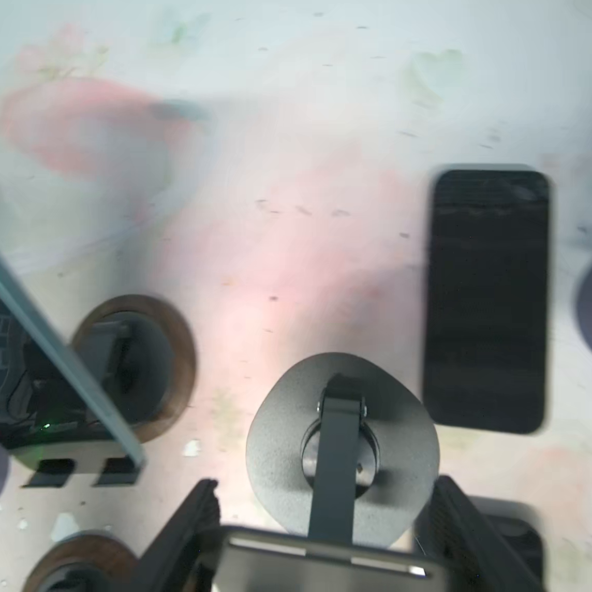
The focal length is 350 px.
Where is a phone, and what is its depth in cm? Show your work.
Pixel: (489, 207)
Edge pixels: (427, 296), (547, 302)
Size in pixels = √((547 − 427)² + (302 − 296)²) = 120 px
True size ≈ 6.9 cm
Depth = focal length × true size / size in pixels = 350 × 6.9 / 120 = 20.1 cm
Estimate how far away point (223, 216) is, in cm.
24.7
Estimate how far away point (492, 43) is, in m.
0.24
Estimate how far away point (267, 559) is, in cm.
6.6
